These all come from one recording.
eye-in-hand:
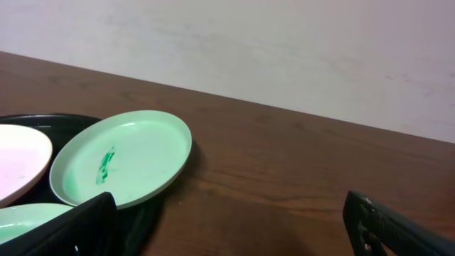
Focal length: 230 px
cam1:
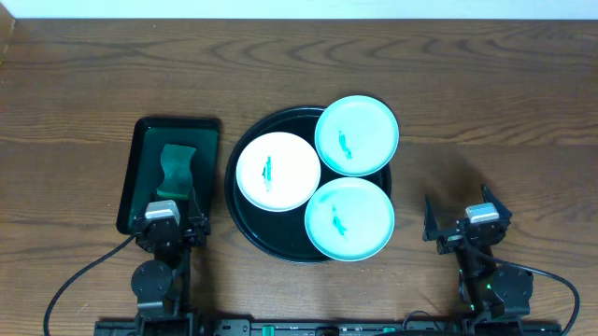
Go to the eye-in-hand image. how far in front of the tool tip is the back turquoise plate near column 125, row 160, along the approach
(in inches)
8.0 inches

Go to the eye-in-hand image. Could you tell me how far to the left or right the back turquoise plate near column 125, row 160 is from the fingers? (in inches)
left 5.6 inches

